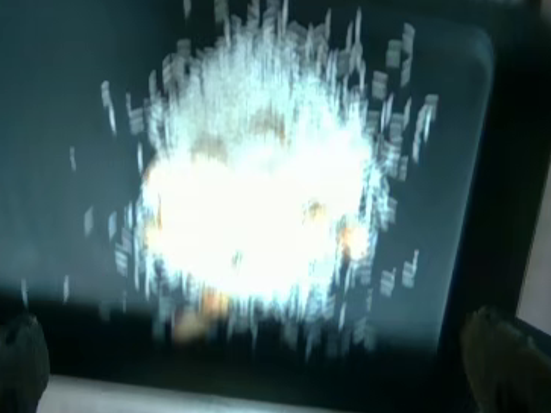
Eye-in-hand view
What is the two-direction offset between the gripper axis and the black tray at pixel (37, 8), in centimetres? left 9.7, then up 3.7
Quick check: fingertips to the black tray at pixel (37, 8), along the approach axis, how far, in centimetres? 16.0
